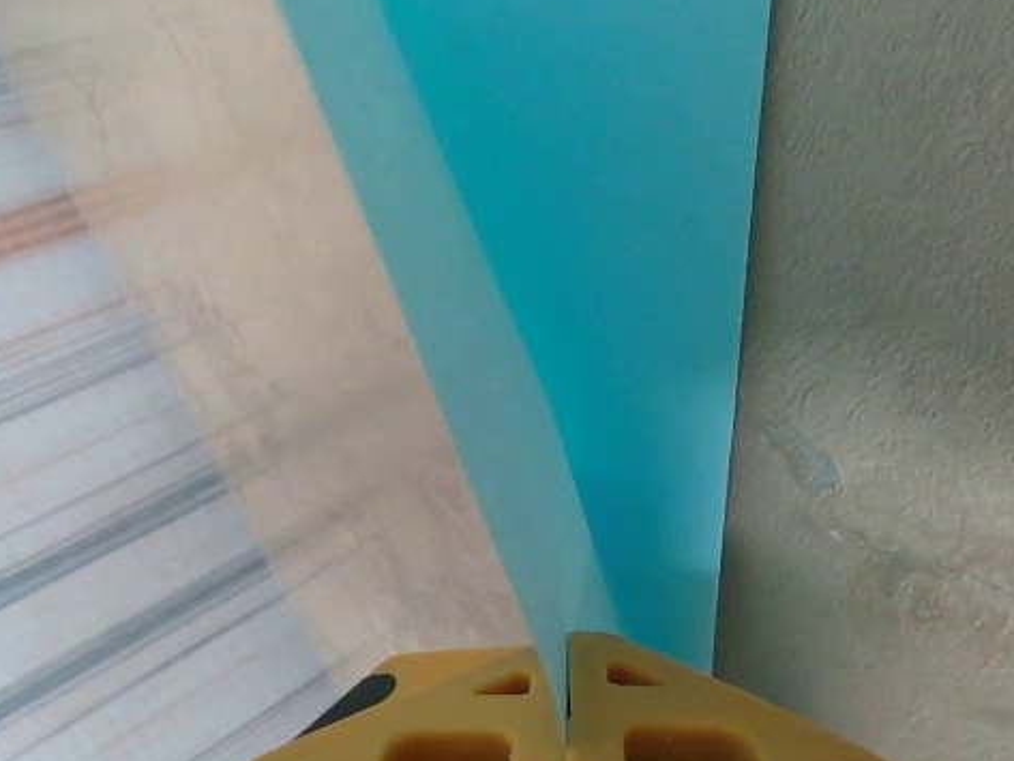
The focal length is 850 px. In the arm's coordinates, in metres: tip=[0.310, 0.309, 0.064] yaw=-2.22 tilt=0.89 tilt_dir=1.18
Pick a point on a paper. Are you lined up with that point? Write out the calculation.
Paper: pixel (594, 185)
Spot straight below the gripper: (849, 469)
Offset right in the picture ≈ -0.052 m
Offset up in the picture ≈ 0.024 m
Picture right, in the arm's axes = (cos(yaw), sin(yaw)) = (cos(-2.22), sin(-2.22)) = (-0.605, -0.797)
Picture up, in the arm's axes = (-sin(yaw), cos(yaw)) = (0.797, -0.605)
Move = offset right × picture right + offset up × picture up = -0.052 × (-0.605, -0.797) + 0.024 × (0.797, -0.605) = (0.051, 0.027) m
Target = tip + move = (0.310, 0.309) + (0.051, 0.027) = (0.361, 0.336) m
Length of the move = √(0.051² + 0.027²) = 0.058 m
Lined up (within 0.02 m)? 0.058 ≥ 0.02, so no
